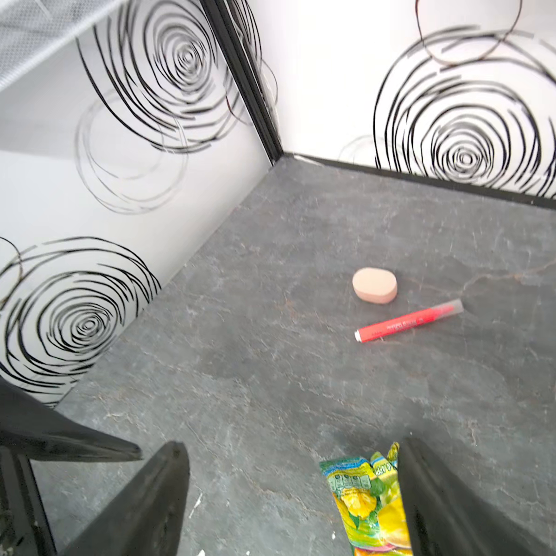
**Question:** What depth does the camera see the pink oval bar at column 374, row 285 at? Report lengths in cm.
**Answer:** 42.0 centimeters

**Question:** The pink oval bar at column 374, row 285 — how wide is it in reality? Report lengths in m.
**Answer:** 0.062 meters

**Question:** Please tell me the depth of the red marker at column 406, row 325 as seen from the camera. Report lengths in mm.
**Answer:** 389 millimeters

